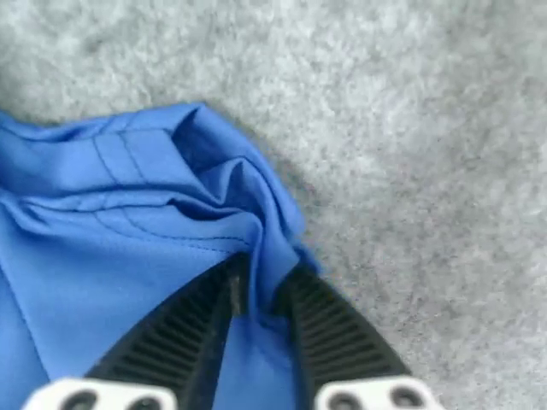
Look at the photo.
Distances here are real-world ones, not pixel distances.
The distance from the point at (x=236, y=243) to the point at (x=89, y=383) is 2.5 inches.
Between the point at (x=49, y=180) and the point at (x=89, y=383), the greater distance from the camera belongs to the point at (x=49, y=180).
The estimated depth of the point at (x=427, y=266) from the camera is 5.1 inches.
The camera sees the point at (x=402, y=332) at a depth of 5.4 inches.
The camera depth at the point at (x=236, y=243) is 5.1 inches.
